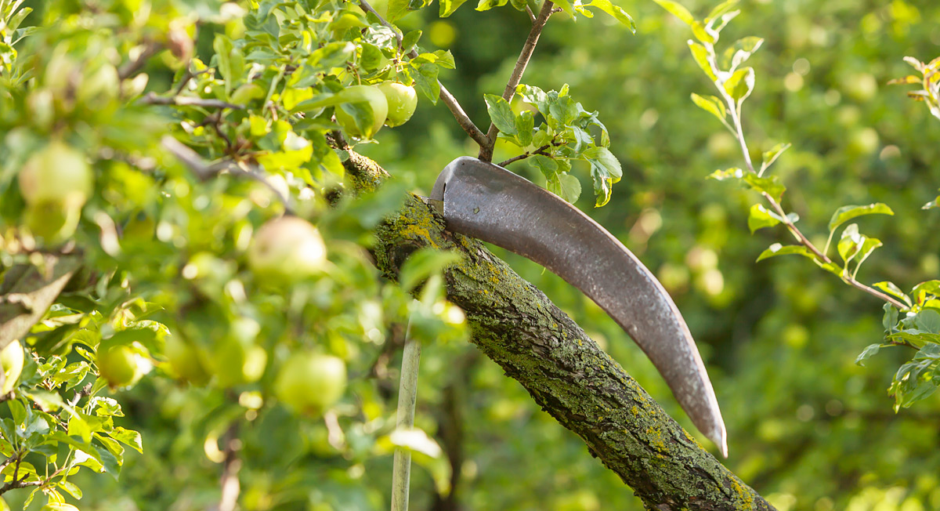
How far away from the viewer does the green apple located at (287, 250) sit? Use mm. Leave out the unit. 671
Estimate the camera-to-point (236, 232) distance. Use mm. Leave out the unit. 697
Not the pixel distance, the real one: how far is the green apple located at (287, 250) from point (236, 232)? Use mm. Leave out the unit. 52
